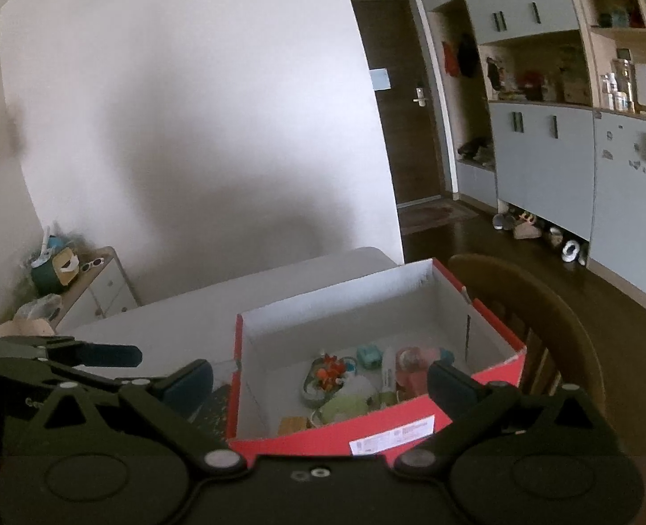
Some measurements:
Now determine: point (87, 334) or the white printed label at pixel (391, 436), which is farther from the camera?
point (87, 334)

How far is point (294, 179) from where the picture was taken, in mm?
approximately 1205 mm

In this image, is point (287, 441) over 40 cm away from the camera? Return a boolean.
false

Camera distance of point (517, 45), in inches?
approximately 64.5 in

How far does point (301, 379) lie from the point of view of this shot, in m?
approximately 0.377 m

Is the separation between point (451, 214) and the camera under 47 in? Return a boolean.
false

